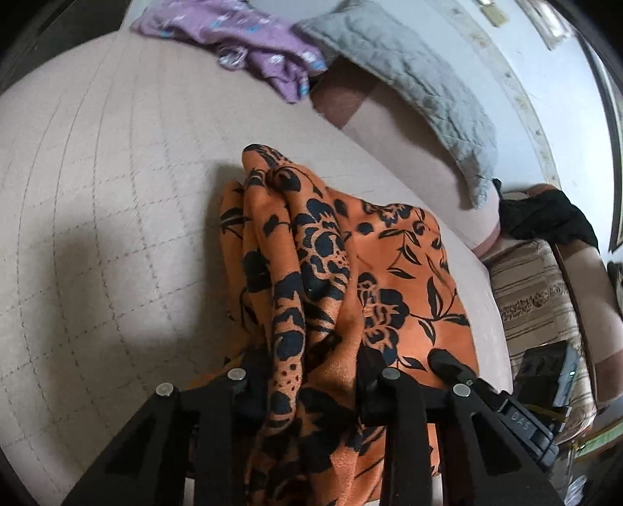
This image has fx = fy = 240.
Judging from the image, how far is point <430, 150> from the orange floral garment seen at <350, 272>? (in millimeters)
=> about 547 millimeters
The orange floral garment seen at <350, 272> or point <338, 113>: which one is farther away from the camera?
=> point <338, 113>
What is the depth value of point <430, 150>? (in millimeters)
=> about 488 millimeters
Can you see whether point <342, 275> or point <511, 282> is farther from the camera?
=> point <511, 282>
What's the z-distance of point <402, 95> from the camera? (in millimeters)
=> about 375 millimeters
